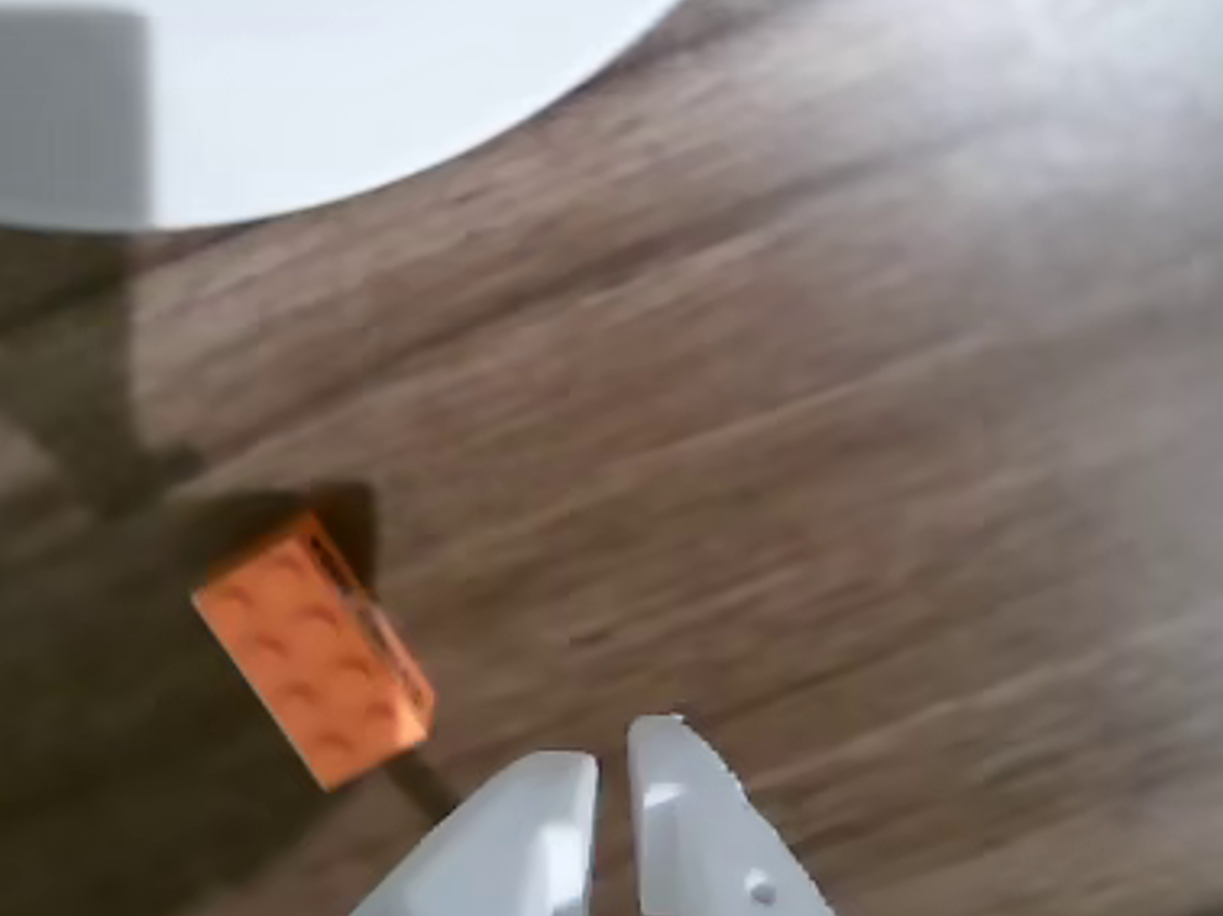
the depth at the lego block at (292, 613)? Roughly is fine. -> 16 centimeters from the camera.
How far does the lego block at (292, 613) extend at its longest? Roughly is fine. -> It comes to about 4 centimeters.
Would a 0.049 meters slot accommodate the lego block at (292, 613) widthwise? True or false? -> True.
